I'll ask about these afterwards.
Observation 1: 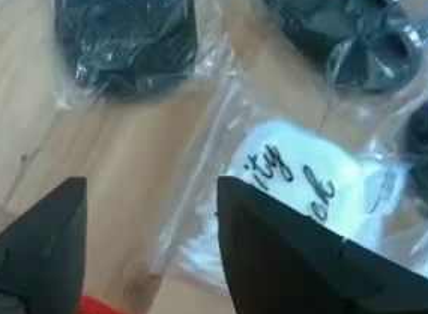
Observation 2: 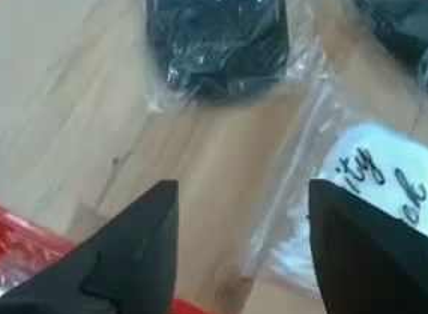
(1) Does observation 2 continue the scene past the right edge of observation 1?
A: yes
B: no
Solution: B: no
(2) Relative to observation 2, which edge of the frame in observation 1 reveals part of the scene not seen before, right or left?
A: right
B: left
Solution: A: right
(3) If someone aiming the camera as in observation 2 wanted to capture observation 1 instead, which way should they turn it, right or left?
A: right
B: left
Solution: A: right
